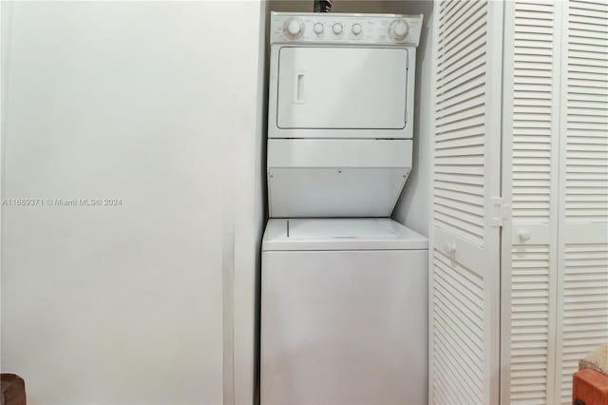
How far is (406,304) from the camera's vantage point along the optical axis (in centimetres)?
152

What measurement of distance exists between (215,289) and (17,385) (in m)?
0.73

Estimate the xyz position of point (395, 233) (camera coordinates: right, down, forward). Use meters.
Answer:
(0.44, 0.15, 1.66)

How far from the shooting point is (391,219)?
2111mm

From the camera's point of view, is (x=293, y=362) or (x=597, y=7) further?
(x=293, y=362)

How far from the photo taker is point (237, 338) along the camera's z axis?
140 centimetres

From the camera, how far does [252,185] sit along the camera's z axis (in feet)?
4.61

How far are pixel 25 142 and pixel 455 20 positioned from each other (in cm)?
168

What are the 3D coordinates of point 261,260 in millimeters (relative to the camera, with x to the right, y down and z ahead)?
(-187, 258, 1515)

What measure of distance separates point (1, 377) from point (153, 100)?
115 cm

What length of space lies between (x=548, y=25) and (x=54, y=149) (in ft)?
5.58

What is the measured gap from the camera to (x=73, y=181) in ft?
4.30

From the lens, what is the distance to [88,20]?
1277mm

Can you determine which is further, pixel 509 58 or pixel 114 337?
pixel 114 337

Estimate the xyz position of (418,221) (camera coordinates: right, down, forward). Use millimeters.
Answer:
(585, 95, 1751)

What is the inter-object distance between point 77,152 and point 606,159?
1727 millimetres

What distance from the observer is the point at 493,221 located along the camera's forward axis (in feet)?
3.37

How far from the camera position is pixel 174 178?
1.33 m

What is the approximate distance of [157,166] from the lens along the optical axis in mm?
1326

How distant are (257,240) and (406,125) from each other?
939mm

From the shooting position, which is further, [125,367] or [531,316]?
[125,367]
